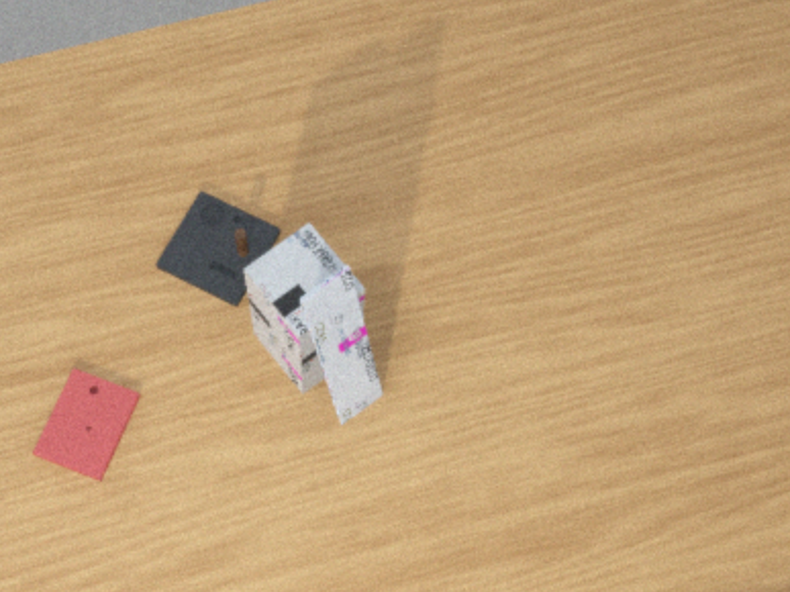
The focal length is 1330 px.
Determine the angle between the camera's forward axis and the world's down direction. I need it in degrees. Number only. 22
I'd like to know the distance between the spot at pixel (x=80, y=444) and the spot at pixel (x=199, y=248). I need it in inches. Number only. 8
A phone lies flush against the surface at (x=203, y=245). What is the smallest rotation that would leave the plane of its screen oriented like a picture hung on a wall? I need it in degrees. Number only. 90
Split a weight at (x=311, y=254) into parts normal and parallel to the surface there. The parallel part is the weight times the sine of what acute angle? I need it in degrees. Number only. 0
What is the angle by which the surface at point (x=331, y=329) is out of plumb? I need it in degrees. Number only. 15
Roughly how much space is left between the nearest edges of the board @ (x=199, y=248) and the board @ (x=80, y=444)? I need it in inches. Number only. 4
